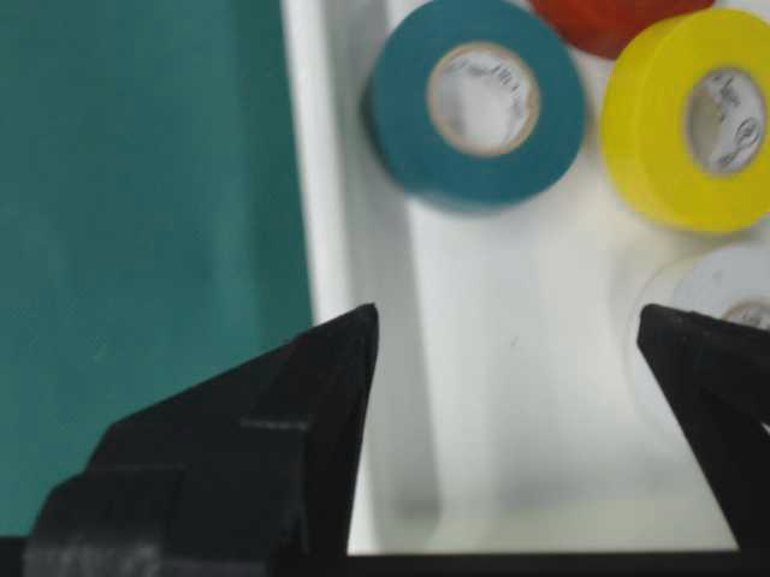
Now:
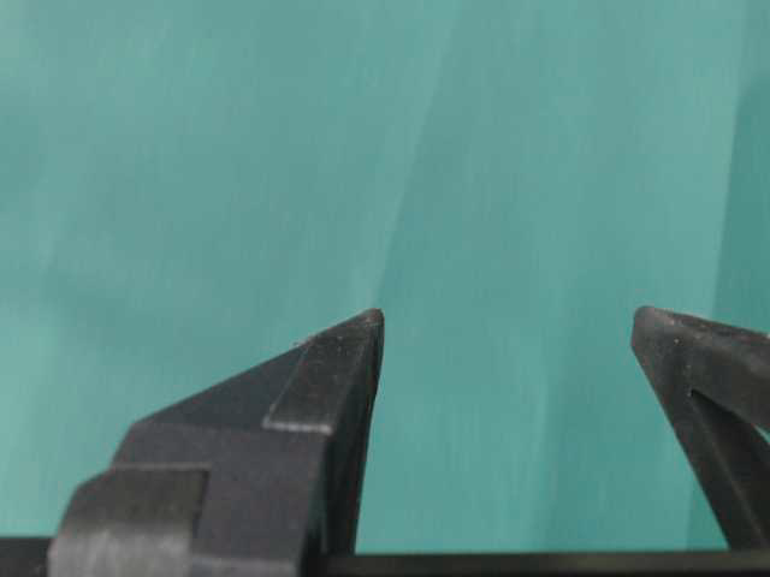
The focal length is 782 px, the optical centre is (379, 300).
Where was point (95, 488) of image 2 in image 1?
on the gripper
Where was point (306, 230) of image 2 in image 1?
out of view
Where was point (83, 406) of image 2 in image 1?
out of view
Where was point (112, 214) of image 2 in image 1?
out of view
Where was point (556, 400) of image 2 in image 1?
[84, 284]
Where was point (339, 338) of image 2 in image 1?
on the gripper
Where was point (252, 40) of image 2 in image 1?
out of view
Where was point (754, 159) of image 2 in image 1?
out of view
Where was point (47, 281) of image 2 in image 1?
out of view
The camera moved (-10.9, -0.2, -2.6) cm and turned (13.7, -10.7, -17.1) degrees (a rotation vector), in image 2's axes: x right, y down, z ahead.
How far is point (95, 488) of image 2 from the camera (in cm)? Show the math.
Match in image 1: it moves with the camera, so can't triangulate
Estimated depth ~ 7.5 cm
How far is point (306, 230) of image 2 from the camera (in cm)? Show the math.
Match in image 1: out of view, so can't triangulate
Estimated depth ~ 27.9 cm
